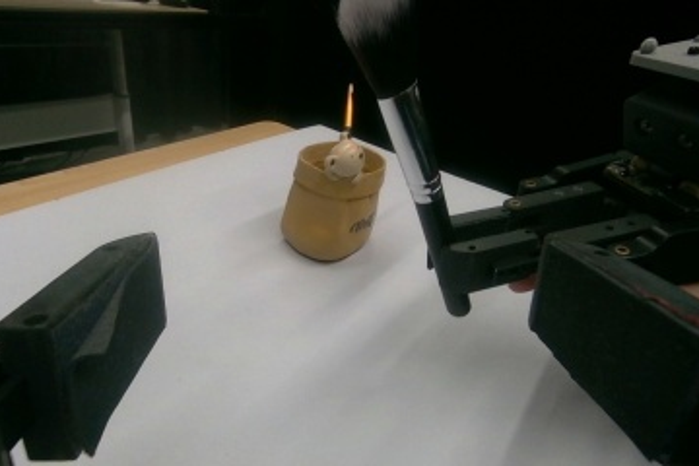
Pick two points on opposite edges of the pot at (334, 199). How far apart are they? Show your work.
True size ≈ 7.4 cm
Edge pixels: (289, 189), (375, 212)
Size in pixels = sqrt((375 - 289)^2 + (212 - 189)^2) = 89 px
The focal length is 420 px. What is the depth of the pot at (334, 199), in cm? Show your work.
Depth = focal length * true size / size in pixels = 420 * 7.4 / 89 = 34.9 cm
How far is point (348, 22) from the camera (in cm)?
12.6
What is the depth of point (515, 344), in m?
0.299
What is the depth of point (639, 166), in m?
0.196
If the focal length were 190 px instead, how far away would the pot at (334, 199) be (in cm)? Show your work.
Depth = focal length * true size / size in pixels = 190 * 7.4 / 89 = 15.8 cm
